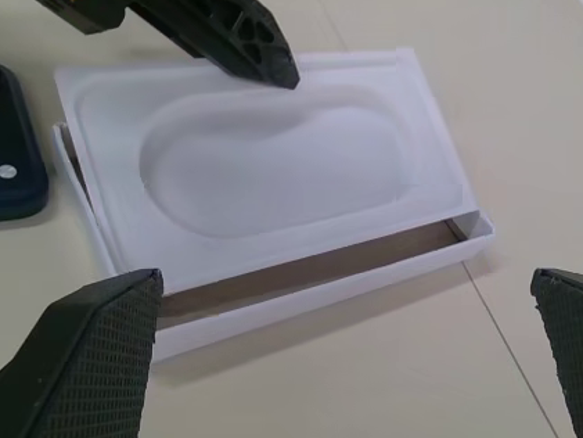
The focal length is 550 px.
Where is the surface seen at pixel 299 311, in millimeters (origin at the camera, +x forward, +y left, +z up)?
(208, -3, -35)

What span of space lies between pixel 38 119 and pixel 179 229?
84mm

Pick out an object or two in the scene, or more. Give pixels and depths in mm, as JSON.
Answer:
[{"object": "white insert", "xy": [281, 160], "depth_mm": 239}, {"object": "white box", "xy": [335, 286], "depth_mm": 210}]

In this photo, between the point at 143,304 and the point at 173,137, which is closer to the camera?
the point at 143,304

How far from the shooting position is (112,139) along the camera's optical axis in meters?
0.208

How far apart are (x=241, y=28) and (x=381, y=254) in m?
0.111

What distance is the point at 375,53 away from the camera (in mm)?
276

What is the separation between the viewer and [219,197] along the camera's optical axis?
21.8 centimetres

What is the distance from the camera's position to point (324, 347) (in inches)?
8.00

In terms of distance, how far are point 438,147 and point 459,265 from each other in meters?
0.059

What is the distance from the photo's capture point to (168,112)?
8.64 inches

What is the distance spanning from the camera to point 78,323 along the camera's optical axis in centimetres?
7.0

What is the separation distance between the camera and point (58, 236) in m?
0.200

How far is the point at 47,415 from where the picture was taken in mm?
58

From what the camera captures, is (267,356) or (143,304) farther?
(267,356)

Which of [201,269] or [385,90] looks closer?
[201,269]

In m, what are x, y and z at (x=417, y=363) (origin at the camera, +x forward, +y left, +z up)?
(0.213, -0.050, -0.058)

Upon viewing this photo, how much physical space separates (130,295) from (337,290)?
0.448 ft
